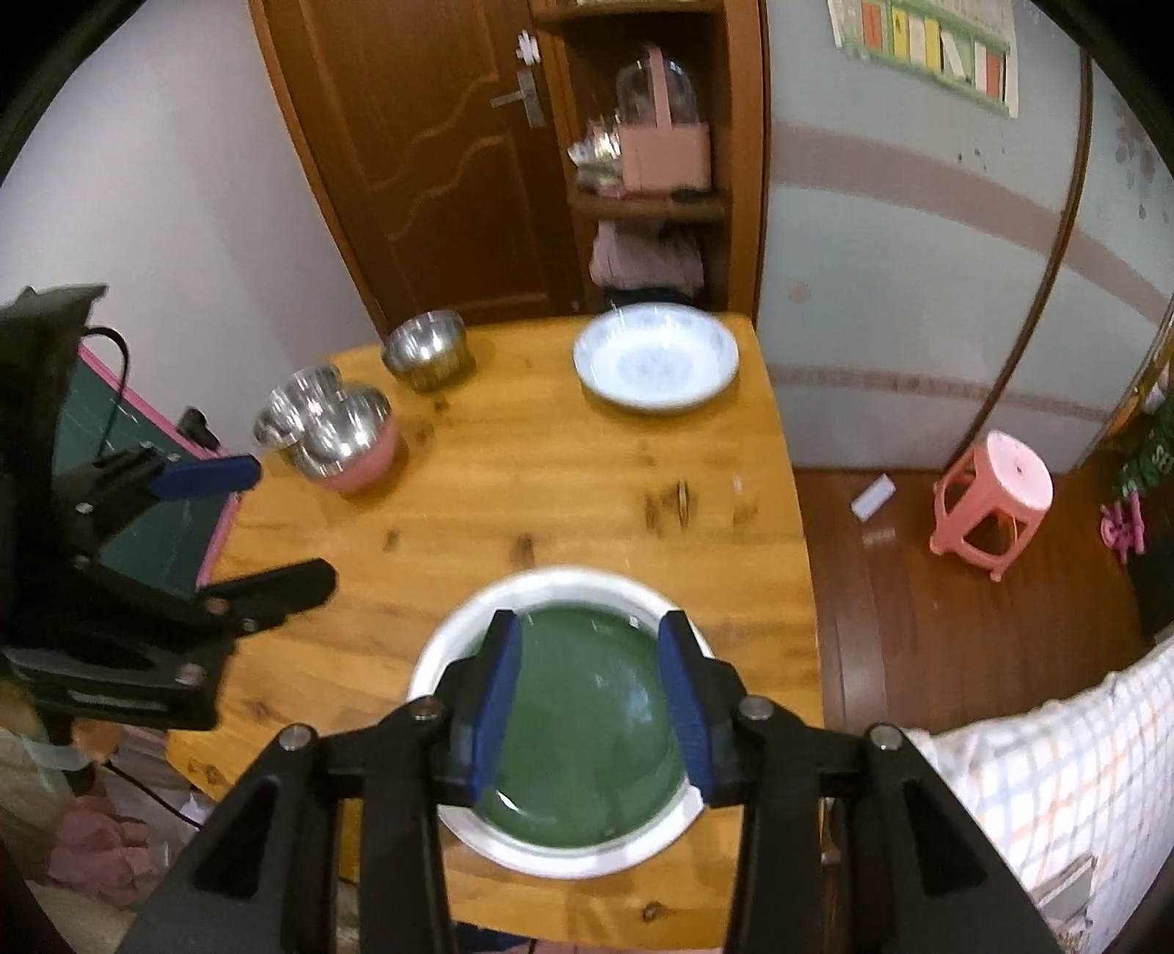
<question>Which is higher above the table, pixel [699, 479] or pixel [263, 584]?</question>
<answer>pixel [263, 584]</answer>
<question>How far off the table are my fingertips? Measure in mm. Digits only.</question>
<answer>200</answer>
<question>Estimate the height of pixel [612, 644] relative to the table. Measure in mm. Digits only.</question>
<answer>15</answer>
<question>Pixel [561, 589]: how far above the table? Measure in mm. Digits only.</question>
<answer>19</answer>
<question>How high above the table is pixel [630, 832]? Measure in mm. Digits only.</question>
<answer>18</answer>
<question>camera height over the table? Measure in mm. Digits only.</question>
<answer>327</answer>
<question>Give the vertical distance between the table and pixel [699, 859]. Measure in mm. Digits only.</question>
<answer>0</answer>
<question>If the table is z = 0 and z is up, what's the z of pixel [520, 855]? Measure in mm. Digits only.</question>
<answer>16</answer>
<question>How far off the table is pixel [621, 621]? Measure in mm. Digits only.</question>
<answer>17</answer>
